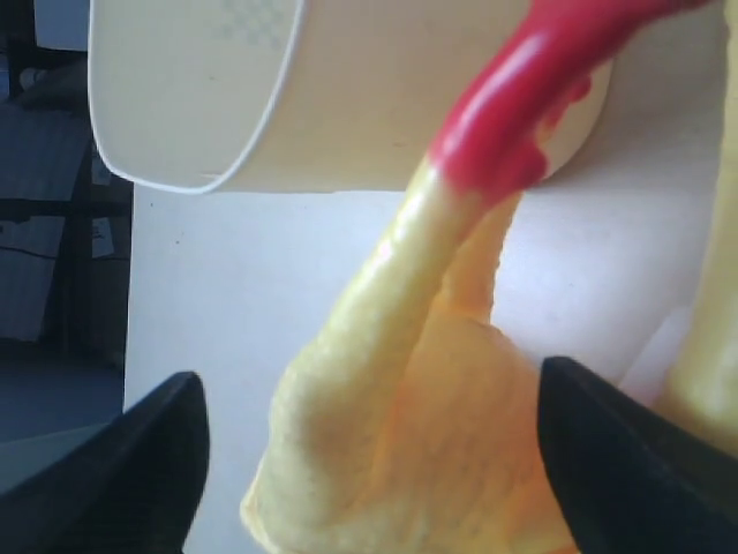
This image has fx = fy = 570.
How far are the tips of the gripper jaws from the rubber chicken seen at <404, 447>, in metres? Answer: Approximately 0.015 m.
